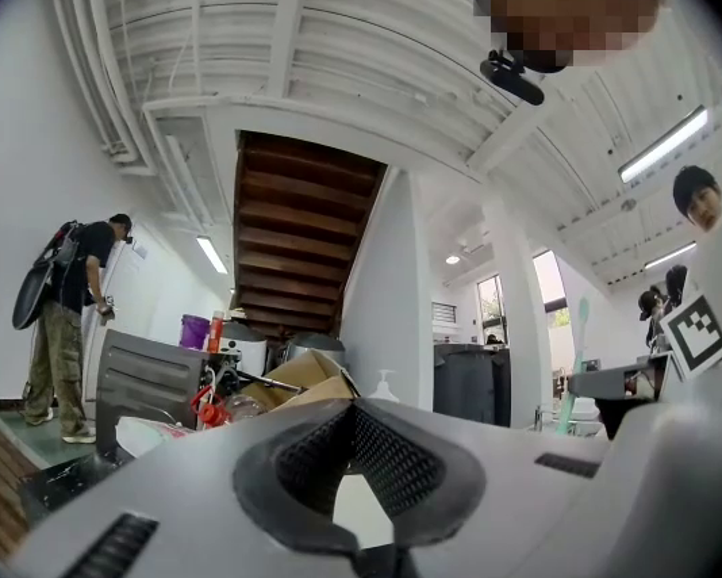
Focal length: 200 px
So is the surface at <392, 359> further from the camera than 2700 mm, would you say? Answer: No.
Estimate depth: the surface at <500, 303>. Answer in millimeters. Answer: Somewhere near 7625 mm.
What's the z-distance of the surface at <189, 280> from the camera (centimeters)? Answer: 303.0 cm, roughly.
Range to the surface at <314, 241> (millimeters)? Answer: Close to 2095 mm.
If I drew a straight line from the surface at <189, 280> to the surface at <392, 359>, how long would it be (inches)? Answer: The distance is about 149.3 in.
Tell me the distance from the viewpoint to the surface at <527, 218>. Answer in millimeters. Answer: 2108 mm.
